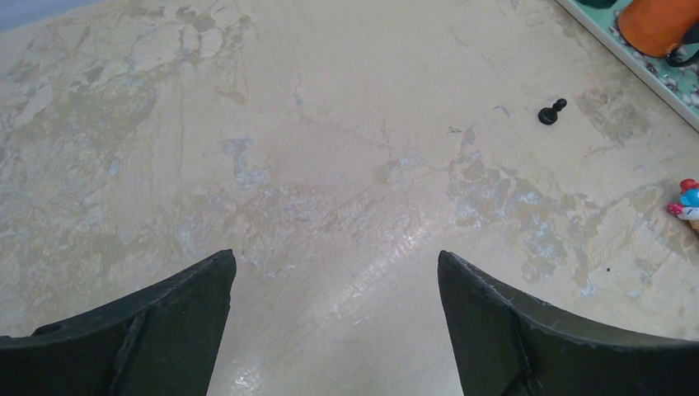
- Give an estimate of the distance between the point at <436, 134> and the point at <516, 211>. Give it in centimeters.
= 11.5
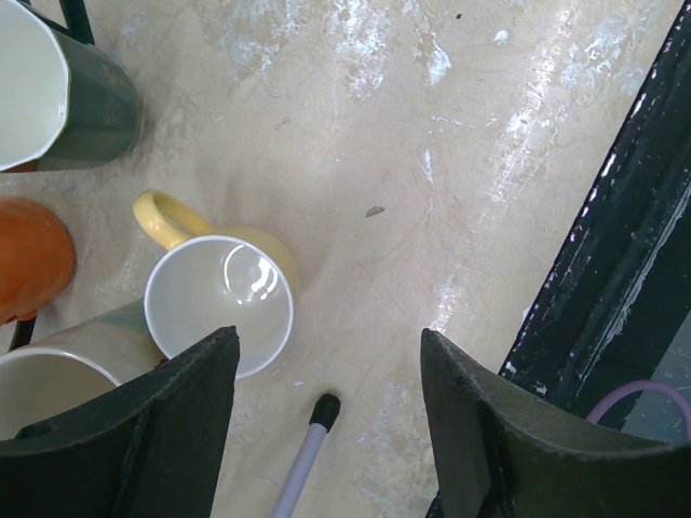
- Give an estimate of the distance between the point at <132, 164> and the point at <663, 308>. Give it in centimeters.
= 41.0
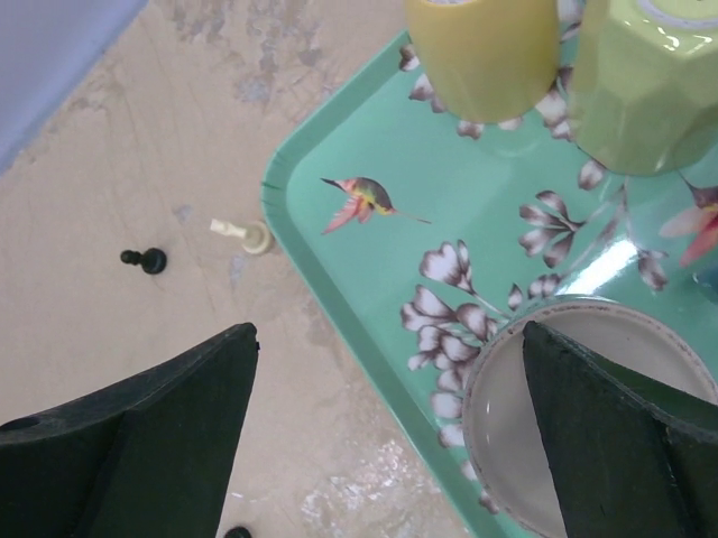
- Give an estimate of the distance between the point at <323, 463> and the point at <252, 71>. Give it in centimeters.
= 29.2
